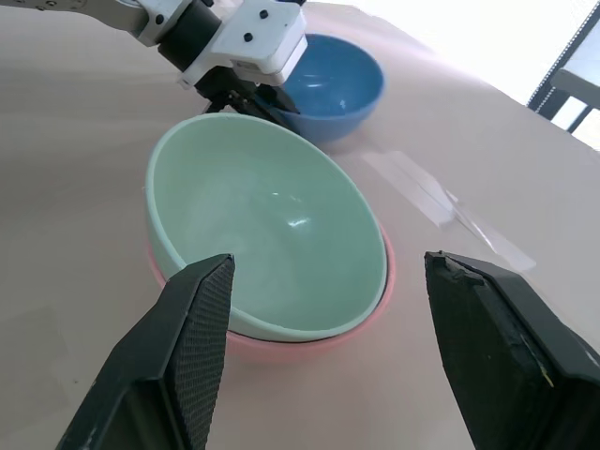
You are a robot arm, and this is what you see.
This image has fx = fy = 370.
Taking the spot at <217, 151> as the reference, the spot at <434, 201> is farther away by 14.8 centimeters.
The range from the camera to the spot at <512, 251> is 34.6 centimeters.
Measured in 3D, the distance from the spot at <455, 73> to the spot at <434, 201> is 38.5 centimeters.
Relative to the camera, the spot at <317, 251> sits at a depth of 24.3 centimeters.
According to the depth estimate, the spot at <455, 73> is 64.0 centimeters from the camera.
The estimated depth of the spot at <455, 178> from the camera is 41.2 centimeters.
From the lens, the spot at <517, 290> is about 6.9 centimeters away.
